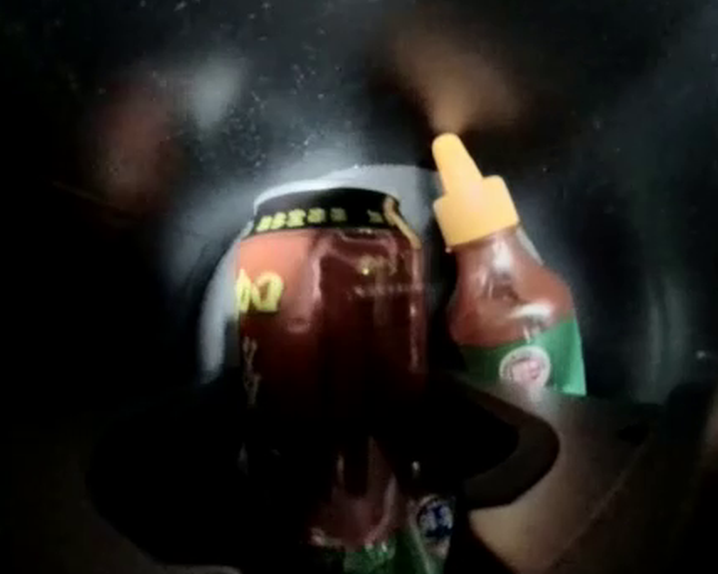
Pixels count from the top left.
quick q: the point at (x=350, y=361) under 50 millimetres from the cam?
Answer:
no
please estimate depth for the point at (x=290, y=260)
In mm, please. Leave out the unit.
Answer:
80
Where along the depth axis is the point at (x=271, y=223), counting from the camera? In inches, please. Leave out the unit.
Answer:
3.2
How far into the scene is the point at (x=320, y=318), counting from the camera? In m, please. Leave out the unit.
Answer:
0.080
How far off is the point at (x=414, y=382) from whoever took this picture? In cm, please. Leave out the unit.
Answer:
9.4
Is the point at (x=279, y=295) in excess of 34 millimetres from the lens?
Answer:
yes
